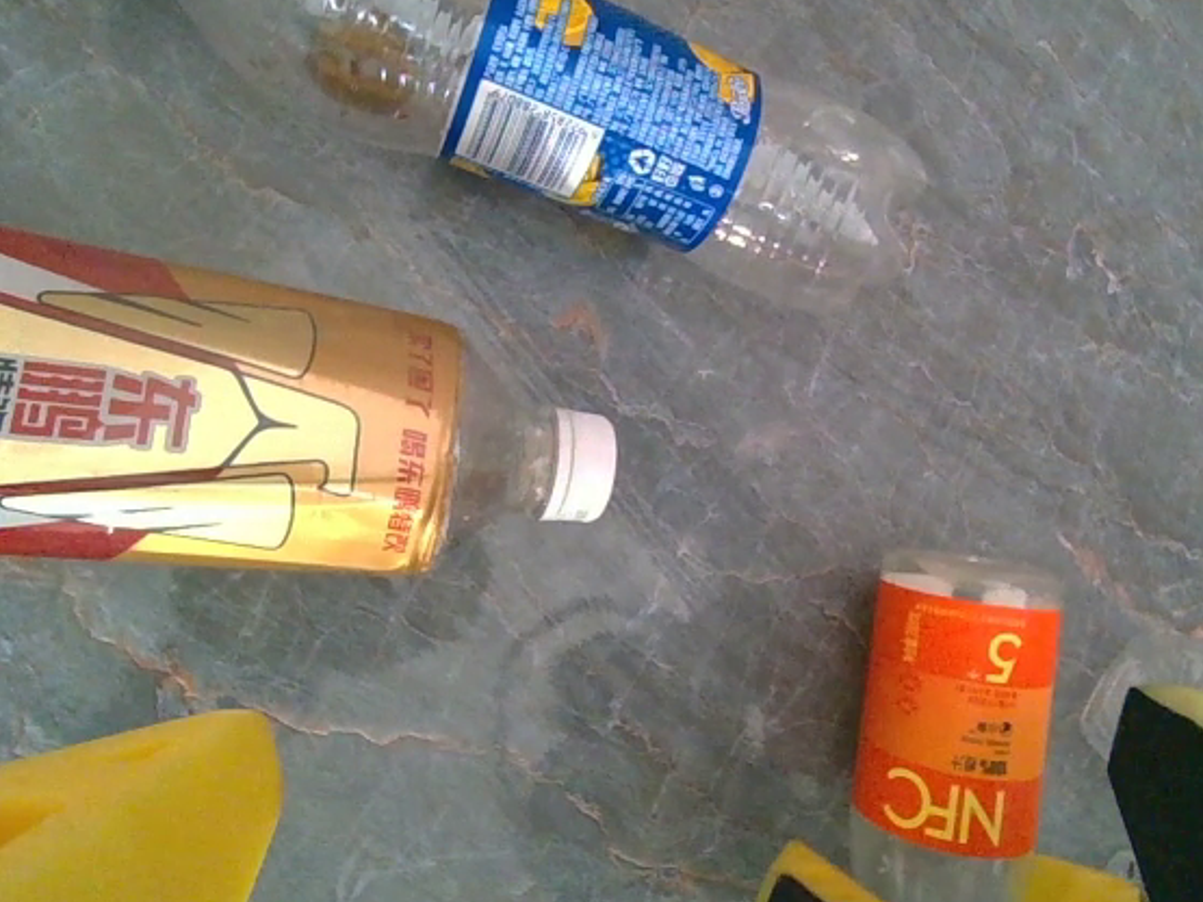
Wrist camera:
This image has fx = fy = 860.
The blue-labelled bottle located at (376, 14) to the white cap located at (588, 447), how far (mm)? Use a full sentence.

The white cap located at (588, 447) lies at a distance from the blue-labelled bottle located at (376, 14) of about 119 mm.

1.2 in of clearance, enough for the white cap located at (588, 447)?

yes

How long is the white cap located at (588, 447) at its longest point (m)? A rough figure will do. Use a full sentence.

The length of the white cap located at (588, 447) is about 0.03 m.

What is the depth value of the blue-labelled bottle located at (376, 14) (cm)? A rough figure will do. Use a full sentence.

Seen from the camera, the blue-labelled bottle located at (376, 14) lies at a depth of 21 cm.

